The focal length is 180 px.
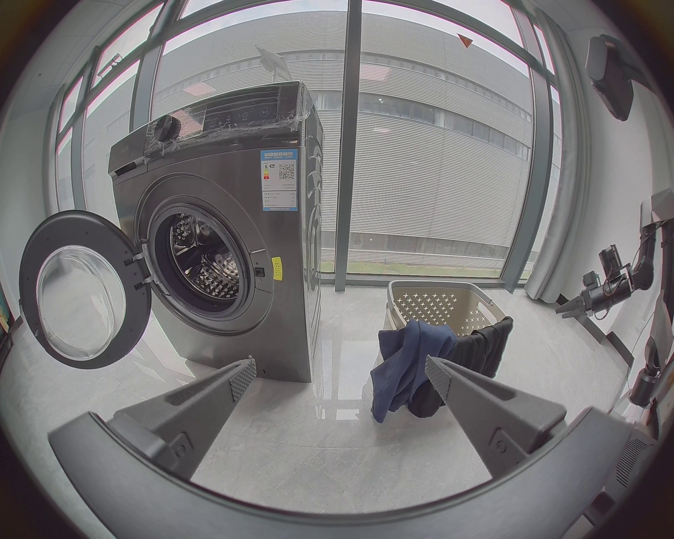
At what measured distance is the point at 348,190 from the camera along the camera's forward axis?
2.947 ft

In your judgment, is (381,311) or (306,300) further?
(381,311)

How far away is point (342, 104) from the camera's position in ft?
2.323

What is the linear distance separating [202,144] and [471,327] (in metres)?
0.968

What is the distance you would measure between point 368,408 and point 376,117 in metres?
1.389

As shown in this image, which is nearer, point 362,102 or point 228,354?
point 228,354

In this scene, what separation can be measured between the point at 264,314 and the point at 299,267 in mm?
174

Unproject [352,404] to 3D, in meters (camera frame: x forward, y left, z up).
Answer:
(0.540, -0.058, -0.472)

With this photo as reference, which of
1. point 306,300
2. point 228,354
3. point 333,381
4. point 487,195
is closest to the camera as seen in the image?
point 306,300

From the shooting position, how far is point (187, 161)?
271 mm

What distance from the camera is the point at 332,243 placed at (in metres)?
1.168

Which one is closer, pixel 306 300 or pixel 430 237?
pixel 306 300

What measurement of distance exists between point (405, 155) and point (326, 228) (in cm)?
66.4

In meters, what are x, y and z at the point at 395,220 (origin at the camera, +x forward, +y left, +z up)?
(1.127, -0.385, 0.314)

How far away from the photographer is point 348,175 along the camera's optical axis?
2.832ft

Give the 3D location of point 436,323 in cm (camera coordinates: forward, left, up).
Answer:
(69.8, -42.8, -23.5)

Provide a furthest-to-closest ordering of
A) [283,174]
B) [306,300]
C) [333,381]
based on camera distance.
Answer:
[333,381]
[306,300]
[283,174]

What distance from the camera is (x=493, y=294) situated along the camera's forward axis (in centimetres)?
119.1

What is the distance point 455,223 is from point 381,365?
1143 mm

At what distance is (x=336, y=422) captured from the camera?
1.578ft

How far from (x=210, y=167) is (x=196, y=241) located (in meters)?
0.501

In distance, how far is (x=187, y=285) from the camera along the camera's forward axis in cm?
49.3

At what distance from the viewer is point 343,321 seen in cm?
93.3
